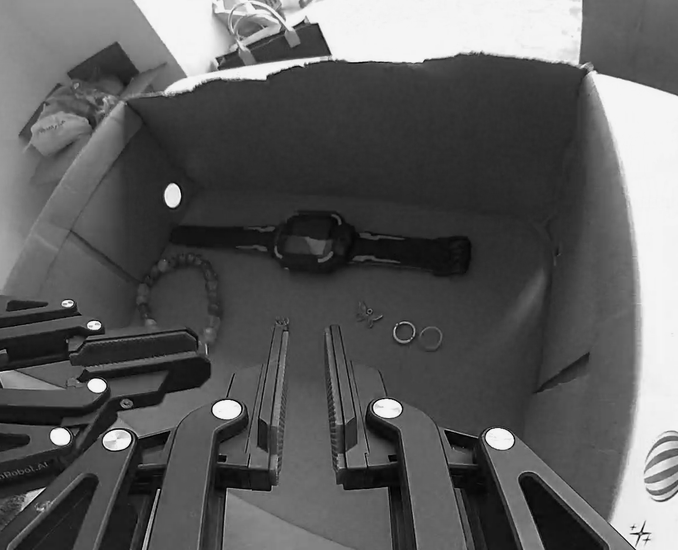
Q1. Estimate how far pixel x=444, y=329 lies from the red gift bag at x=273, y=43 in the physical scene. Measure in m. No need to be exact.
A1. It's about 0.99 m.

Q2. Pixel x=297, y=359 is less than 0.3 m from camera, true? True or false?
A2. True

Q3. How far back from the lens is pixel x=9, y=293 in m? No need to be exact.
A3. Roughly 0.16 m from the viewpoint.

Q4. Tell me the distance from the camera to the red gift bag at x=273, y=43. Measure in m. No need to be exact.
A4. I'd estimate 0.86 m.

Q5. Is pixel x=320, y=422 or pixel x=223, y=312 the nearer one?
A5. Looks like pixel x=320, y=422.

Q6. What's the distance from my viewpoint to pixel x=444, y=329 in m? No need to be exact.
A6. Maybe 0.18 m.

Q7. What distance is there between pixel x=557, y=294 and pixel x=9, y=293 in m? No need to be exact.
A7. Straight line: 0.31 m.

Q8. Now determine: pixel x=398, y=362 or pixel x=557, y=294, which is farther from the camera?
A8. Pixel x=398, y=362 sits farther back.

